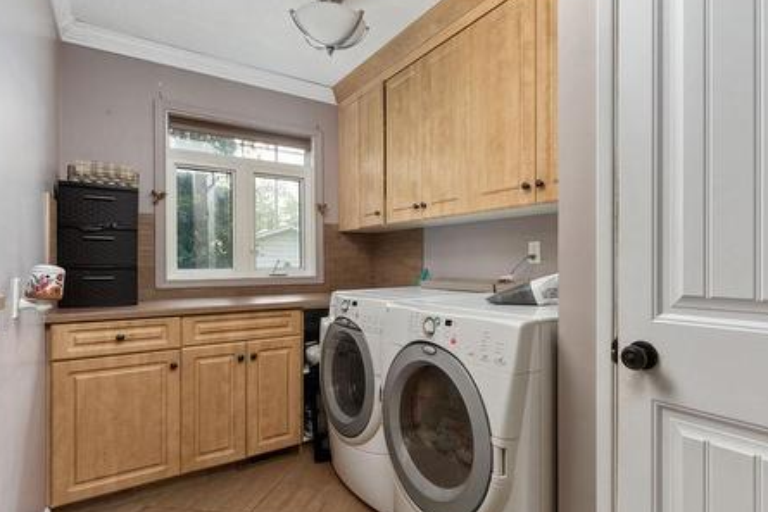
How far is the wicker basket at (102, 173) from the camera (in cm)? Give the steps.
Opposite edges: (65, 170), (139, 177)
Real size ≈ 35.3 cm
Apparent size = √((139 - 65)² + (177 - 170)²) = 74 px
Focal length ≈ 430 px
Depth = focal length × real size / apparent size = 430 × 35.3 / 74 = 205.1 cm
